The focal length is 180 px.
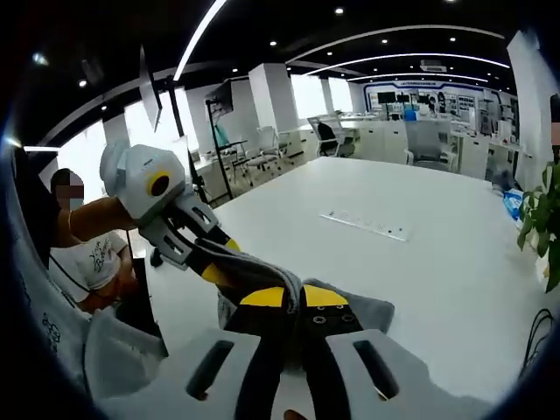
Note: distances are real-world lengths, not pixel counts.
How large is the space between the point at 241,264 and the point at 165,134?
4836 mm

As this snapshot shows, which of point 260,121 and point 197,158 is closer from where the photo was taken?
point 197,158

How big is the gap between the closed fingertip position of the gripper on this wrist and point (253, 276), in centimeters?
5.3

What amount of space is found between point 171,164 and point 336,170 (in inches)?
35.41

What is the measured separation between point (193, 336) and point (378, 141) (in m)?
2.90

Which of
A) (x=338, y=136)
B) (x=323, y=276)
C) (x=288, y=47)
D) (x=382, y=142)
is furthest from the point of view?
(x=288, y=47)

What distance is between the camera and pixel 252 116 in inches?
184.67

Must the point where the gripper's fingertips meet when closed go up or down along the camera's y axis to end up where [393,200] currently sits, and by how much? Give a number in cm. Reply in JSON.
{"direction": "up", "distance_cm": 6.6}

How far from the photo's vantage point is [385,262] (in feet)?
1.18

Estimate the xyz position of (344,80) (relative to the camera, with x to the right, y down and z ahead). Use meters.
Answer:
(2.151, -4.875, 5.850)

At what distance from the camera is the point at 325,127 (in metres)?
2.57

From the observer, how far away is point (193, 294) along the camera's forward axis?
37.5cm

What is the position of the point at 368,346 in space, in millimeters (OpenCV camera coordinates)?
(29, 52, 48)

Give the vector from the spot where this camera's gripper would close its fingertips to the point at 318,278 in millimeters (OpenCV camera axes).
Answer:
(50, 105, 244)

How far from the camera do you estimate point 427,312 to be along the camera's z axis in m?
0.22

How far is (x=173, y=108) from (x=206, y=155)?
2582 mm

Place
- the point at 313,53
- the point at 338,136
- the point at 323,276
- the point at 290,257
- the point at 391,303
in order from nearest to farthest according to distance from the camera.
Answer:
the point at 391,303
the point at 323,276
the point at 290,257
the point at 338,136
the point at 313,53

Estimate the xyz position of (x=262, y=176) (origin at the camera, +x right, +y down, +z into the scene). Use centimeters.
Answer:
(-52.9, -55.1, 363.0)

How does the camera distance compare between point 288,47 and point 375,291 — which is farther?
point 288,47

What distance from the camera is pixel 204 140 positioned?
4.33 metres

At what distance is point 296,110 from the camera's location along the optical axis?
14.989ft

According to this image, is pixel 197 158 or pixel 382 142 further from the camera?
pixel 197 158

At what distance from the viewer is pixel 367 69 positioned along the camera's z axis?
16.561 feet

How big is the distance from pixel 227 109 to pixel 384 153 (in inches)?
86.31

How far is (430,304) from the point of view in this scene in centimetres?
22.9

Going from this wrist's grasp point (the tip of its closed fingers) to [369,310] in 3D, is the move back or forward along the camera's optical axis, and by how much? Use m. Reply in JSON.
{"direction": "forward", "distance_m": 0.116}

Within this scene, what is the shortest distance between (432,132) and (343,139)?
1371 millimetres
